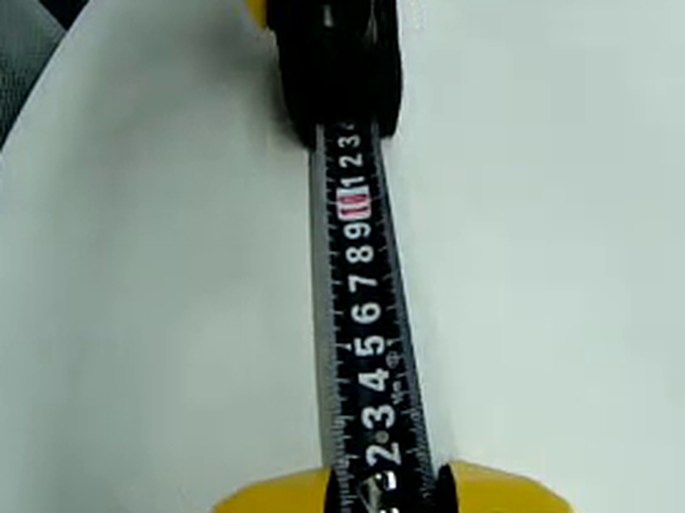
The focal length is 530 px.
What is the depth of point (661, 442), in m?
0.126
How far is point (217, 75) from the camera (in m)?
0.240
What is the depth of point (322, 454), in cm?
13.1
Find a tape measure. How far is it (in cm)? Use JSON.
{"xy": [382, 466], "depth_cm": 11.2}
